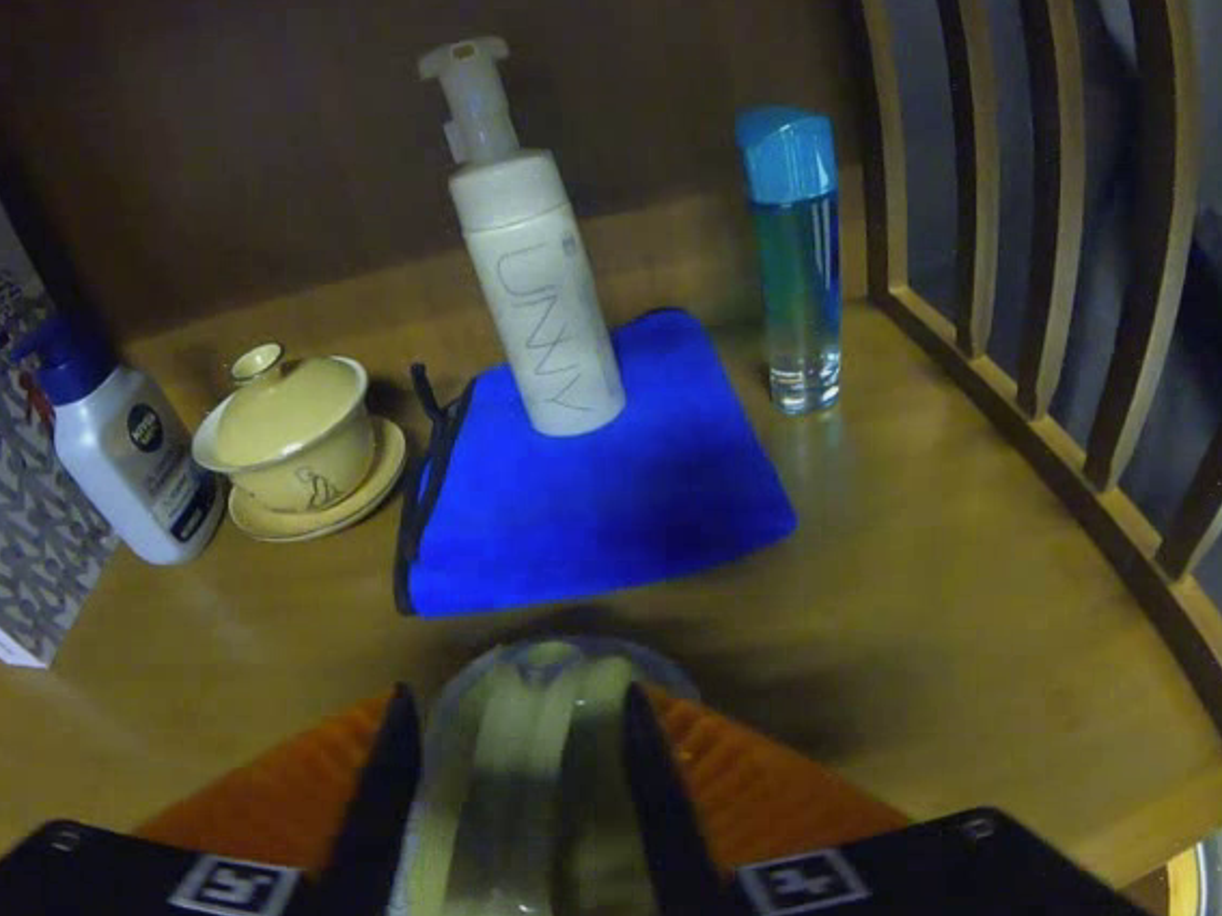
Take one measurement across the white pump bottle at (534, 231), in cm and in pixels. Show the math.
Actual span ≈ 4.3 cm
Endpoints: (467, 255), (573, 218)
Span in pixels = √((573 - 467)² + (255 - 218)²) = 112 px
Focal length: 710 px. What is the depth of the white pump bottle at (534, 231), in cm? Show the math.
Distance from the camera = focal length · actual span / span in pixels = 710 · 4.3 / 112 = 27.3 cm
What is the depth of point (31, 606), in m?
0.255
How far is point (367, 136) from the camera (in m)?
0.309
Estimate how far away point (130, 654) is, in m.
0.254
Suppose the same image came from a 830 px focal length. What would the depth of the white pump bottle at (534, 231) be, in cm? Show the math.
Distance from the camera = focal length · actual span / span in pixels = 830 · 4.3 / 112 = 31.9 cm
